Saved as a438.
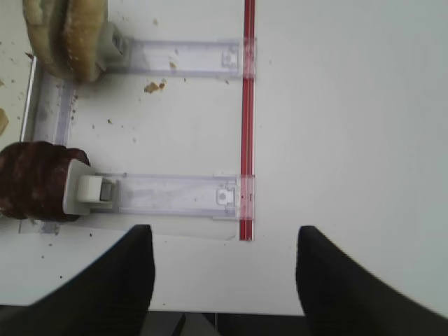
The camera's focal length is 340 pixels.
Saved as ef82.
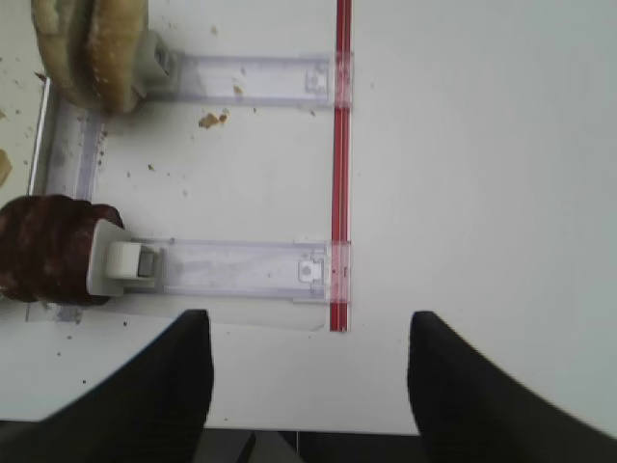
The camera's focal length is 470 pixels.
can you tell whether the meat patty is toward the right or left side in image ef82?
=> Left.
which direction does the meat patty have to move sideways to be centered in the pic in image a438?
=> Right.
